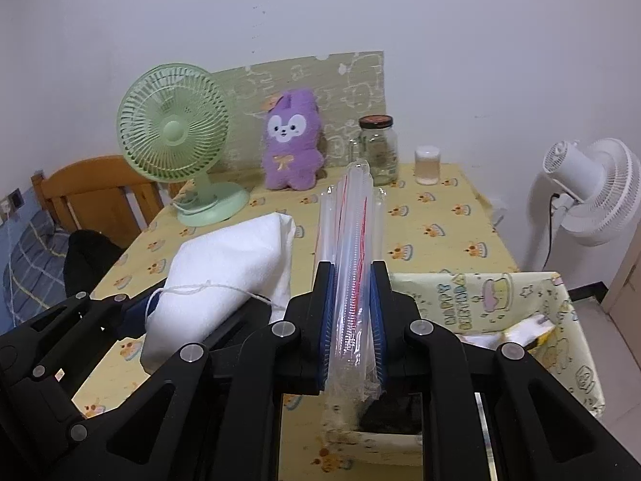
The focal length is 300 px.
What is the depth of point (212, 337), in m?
0.100
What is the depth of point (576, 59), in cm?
56.8
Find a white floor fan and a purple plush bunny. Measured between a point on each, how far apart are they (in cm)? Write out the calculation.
White floor fan: at (602, 178), depth ≈ 52.1 cm
Purple plush bunny: at (292, 159), depth ≈ 62.2 cm
Gap across the image ≈ 73.0 cm
Depth gap = 62.2 - 52.1 = 10.1 cm
Distance = √(gap across the image² + depth gap²) = √(73.0² + 10.1²) = 73.7 cm
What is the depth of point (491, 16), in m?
0.551
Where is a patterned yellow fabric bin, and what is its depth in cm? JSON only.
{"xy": [463, 302], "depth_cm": 25.4}
